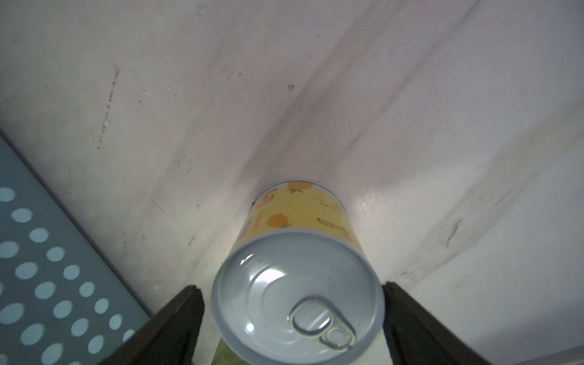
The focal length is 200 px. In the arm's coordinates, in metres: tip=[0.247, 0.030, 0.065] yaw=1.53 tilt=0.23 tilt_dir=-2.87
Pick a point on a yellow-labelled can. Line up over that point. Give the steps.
Yellow-labelled can: pixel (297, 217)
Spot straight below the gripper: (289, 295)
Error right in the image ≈ 0.003 m
Error up in the image ≈ 0.035 m
Image right, in the arm's axes = (cos(yaw), sin(yaw)) = (cos(1.53), sin(1.53)) = (0.041, 0.999)
Image up, in the arm's axes = (-sin(yaw), cos(yaw)) = (-0.999, 0.041)
Move = error right · image right + error up · image up = 0.003 · (0.041, 0.999) + 0.035 · (-0.999, 0.041) = (-0.035, 0.004) m
Goal = tip + move = (0.247, 0.030) + (-0.035, 0.004) = (0.212, 0.034) m
Length of the move = √((-0.035)² + 0.004²) = 0.035 m
Already lined up (within 0.02 m)? 0.035 ≥ 0.02, so no
